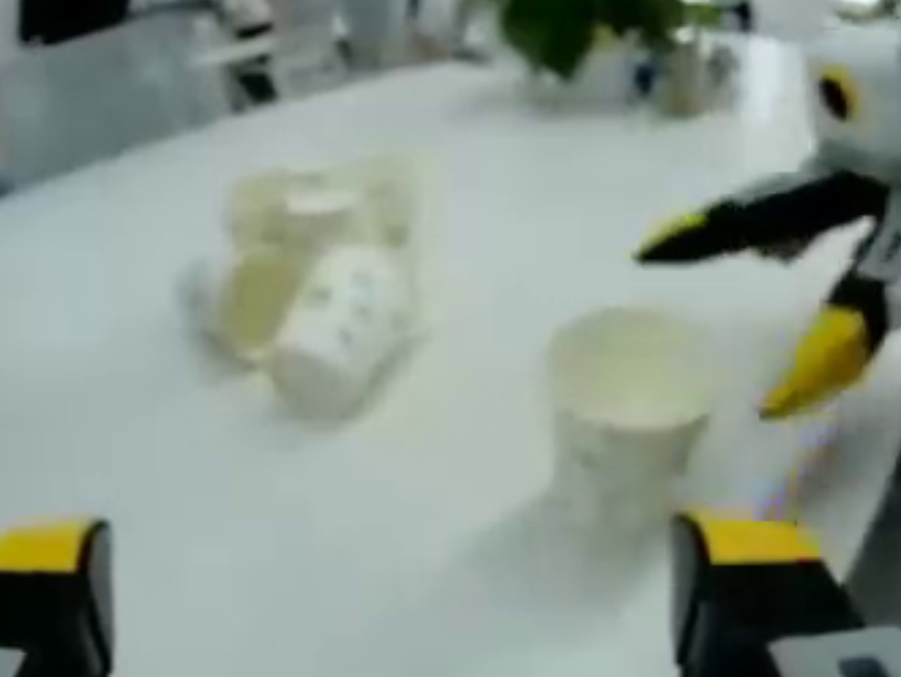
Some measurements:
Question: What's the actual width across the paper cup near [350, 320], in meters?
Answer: 0.063

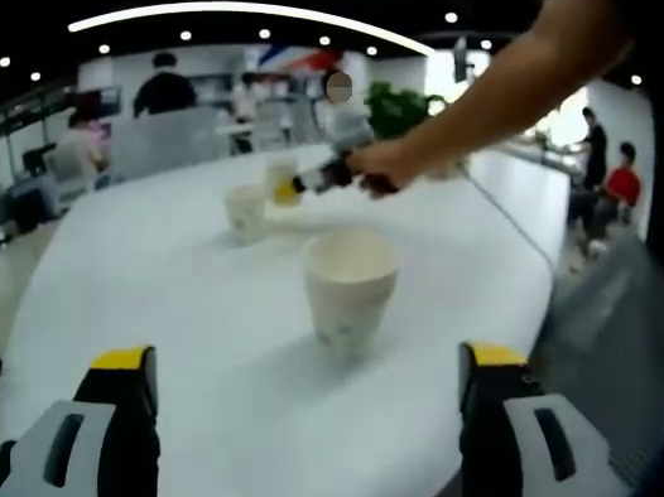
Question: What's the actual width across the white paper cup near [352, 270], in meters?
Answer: 0.061

